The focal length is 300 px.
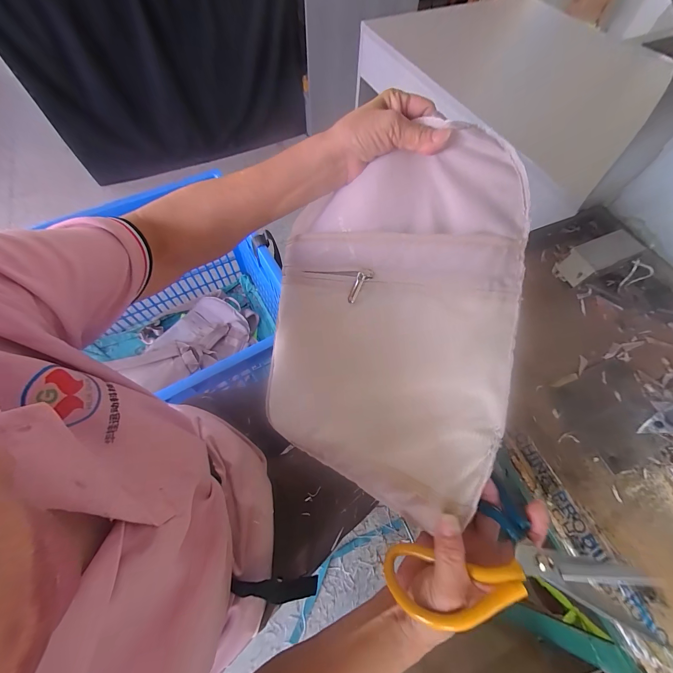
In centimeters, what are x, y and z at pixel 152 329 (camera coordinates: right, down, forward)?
(-75.4, -3.1, 120.9)

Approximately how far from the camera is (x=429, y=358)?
27.4 cm

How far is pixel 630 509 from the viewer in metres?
0.29

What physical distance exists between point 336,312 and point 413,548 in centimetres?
22.8

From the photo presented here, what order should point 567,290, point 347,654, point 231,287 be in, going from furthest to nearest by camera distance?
point 231,287, point 567,290, point 347,654

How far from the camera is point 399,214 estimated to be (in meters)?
0.27

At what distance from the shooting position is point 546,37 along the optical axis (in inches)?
48.16

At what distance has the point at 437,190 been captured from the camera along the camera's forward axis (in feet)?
0.85

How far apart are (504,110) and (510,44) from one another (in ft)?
1.07

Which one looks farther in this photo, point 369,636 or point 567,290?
point 567,290

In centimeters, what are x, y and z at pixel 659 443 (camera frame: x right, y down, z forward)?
(35.0, 11.6, 32.0)

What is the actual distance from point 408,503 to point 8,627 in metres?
0.27

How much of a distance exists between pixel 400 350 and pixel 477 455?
111mm

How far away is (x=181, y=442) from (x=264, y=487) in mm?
187

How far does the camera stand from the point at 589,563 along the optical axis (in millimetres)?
216

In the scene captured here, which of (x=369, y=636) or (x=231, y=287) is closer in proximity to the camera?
(x=369, y=636)

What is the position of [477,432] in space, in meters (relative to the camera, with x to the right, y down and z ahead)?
(0.123, 0.083, 0.257)

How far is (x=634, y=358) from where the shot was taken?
0.36 meters

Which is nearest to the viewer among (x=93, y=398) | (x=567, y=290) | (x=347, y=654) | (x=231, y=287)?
(x=93, y=398)

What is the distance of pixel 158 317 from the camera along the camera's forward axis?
1.24 m

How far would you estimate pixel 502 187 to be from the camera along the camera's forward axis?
0.25m

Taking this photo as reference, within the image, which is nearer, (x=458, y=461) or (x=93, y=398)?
(x=93, y=398)

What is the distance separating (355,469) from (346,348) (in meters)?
0.14
